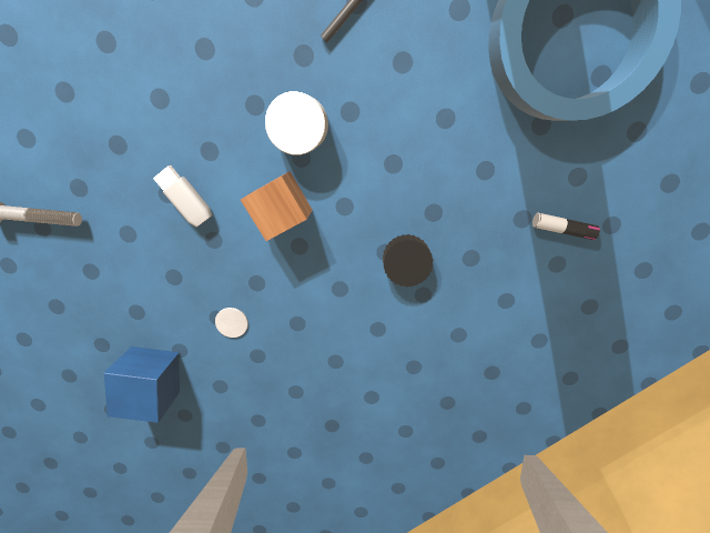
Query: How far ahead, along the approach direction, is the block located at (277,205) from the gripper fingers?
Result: 16.0cm
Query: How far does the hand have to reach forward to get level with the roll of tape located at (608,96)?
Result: 16.4cm
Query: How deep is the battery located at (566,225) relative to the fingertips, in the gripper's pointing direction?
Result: 17.9cm
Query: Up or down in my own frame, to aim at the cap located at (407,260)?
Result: up
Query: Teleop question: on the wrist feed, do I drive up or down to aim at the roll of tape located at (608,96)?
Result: up
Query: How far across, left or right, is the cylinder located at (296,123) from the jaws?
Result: left: 4.7cm
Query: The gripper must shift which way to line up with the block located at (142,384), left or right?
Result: left
